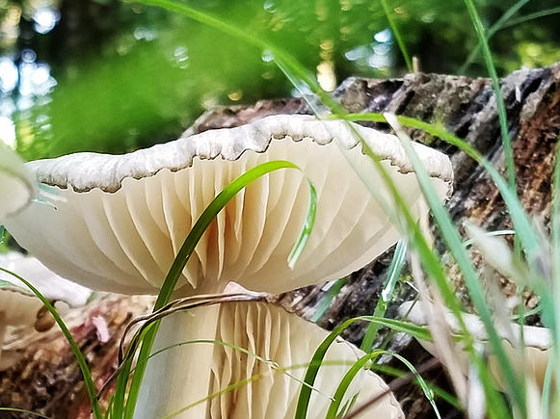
How long is the mushroom cap near (252, 227) physically? Measure in millimetres. Use a full sentence. Taking its longest dimension, the mushroom cap near (252, 227) measures about 99 millimeters.
